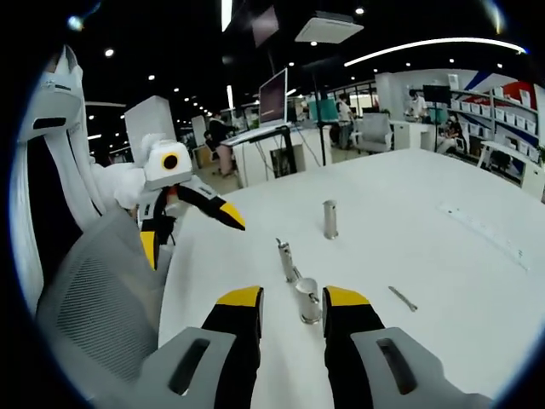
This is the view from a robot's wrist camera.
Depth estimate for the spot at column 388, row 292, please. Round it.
18 centimeters

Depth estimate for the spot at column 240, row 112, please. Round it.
466 centimeters

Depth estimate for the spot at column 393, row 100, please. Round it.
379 centimeters

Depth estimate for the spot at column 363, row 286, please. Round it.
21 centimeters

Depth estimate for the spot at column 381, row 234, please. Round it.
29 centimeters

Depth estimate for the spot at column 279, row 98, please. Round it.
65 centimeters

